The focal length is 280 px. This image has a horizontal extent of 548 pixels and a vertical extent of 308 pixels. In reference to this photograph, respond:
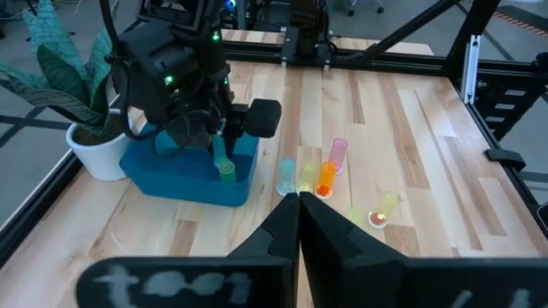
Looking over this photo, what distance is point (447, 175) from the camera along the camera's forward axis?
46.8 cm

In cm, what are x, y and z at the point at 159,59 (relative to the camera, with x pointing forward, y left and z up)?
(24.7, 10.4, 8.7)

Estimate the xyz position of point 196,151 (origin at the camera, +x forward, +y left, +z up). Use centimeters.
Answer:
(48.5, 13.9, 0.8)

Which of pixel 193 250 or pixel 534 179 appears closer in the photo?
pixel 193 250

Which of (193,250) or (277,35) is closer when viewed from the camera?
(193,250)

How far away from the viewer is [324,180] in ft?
1.327

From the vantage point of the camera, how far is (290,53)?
0.697 metres

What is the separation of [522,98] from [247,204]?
2.517ft

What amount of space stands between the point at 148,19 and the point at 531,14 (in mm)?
4842

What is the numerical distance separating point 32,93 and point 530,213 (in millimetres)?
683

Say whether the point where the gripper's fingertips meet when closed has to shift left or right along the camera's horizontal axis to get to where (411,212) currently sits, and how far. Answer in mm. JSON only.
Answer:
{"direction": "right", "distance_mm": 194}

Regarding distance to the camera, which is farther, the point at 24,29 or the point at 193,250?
the point at 24,29

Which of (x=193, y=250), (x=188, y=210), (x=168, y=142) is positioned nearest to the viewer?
(x=193, y=250)

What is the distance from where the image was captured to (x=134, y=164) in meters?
0.402

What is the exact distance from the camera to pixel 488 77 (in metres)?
0.680

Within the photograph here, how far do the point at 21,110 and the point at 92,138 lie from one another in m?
2.075

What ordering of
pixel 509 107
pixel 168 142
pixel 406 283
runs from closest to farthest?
1. pixel 406 283
2. pixel 168 142
3. pixel 509 107

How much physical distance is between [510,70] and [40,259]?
1005 mm

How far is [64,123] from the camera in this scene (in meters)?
1.782

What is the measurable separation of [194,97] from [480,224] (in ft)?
1.429

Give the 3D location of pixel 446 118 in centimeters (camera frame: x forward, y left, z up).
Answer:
(57.8, -35.9, 8.0)

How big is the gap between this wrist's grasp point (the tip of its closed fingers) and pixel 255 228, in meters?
0.295

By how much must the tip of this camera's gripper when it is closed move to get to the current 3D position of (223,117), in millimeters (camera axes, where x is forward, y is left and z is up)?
(247, 78, 69)

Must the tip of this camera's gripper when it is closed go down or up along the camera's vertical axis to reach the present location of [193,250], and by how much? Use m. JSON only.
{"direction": "down", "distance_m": 0.104}

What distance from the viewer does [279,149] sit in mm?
500

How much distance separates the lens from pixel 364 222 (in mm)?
403

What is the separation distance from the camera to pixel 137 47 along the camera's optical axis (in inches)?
9.32
